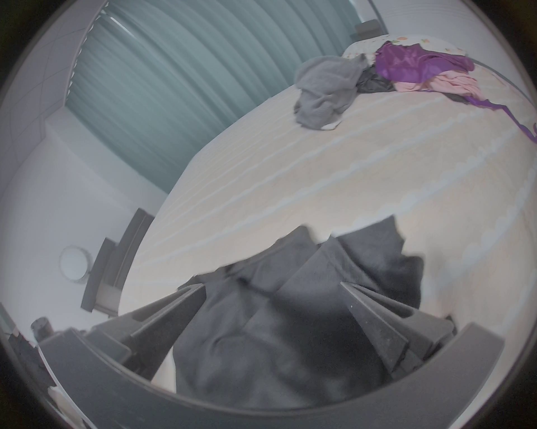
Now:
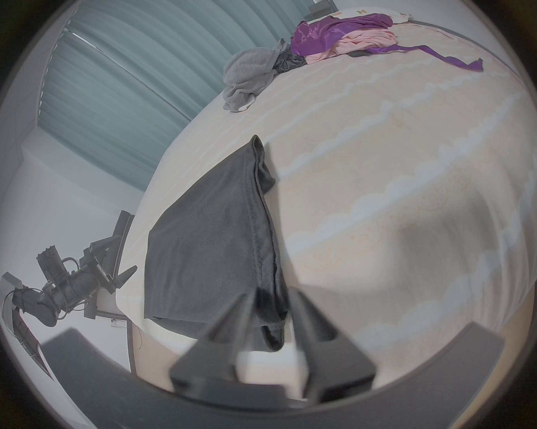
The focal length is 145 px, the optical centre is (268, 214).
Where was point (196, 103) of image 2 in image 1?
[231, 112]
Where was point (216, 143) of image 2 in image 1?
[297, 168]
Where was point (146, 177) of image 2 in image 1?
[170, 178]
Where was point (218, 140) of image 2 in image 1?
[298, 164]
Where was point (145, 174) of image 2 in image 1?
[170, 175]
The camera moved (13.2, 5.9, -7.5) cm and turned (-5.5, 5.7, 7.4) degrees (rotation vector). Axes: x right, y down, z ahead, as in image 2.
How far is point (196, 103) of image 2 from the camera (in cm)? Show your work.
In image 1: (231, 112)
Lens distortion: too large to triangulate
Estimated depth ≈ 117.9 cm
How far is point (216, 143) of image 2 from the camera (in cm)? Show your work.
In image 1: (297, 168)
Lens distortion: too large to triangulate
Estimated depth ≈ 30.5 cm
